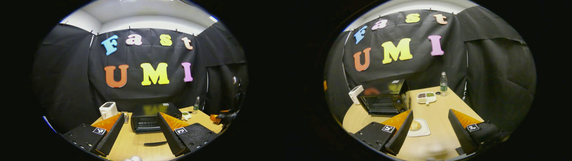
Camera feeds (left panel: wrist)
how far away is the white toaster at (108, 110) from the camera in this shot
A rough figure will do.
Around 50 cm.
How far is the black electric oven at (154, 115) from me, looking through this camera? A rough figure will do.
Around 37 cm.
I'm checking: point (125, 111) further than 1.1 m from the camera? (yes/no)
no
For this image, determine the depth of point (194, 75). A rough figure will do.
80 cm or so.
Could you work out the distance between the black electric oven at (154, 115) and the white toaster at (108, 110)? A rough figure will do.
Around 37 cm, point to point.
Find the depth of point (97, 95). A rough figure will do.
About 76 cm.
